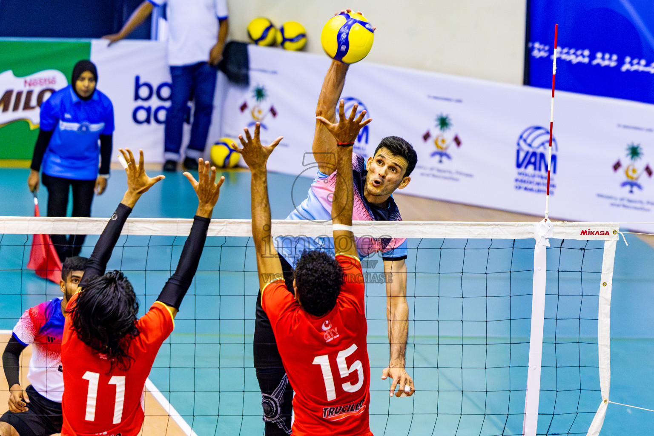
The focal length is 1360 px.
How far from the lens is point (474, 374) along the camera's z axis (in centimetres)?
1202

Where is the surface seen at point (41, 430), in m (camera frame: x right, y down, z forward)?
(-1.68, 1.25, 7.98)

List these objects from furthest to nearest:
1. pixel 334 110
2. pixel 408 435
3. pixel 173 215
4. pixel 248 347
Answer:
pixel 173 215
pixel 248 347
pixel 408 435
pixel 334 110

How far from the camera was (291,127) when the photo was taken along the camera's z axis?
24875mm

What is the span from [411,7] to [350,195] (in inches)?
665

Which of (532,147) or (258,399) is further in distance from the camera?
(532,147)

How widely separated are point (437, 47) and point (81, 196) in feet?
33.5

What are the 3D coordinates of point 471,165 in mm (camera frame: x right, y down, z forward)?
(2346, -849, 22141)

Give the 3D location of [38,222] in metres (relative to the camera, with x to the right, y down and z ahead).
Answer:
(-1.75, 0.03, 8.24)

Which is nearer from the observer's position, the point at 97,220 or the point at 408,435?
the point at 97,220

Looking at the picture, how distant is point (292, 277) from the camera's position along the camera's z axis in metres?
8.16

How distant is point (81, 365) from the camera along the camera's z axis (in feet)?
20.5

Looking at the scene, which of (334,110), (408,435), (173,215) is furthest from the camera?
(173,215)

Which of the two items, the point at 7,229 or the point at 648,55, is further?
the point at 648,55

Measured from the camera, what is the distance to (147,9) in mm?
24766

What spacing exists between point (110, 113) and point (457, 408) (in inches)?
240

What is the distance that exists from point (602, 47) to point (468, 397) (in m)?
11.4

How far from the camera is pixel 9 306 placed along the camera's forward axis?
13492mm

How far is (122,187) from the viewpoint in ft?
72.5

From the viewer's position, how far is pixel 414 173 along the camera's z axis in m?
23.1

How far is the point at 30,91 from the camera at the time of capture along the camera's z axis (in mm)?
23594

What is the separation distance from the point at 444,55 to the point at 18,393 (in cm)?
1646

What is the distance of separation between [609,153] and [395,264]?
12.1 metres
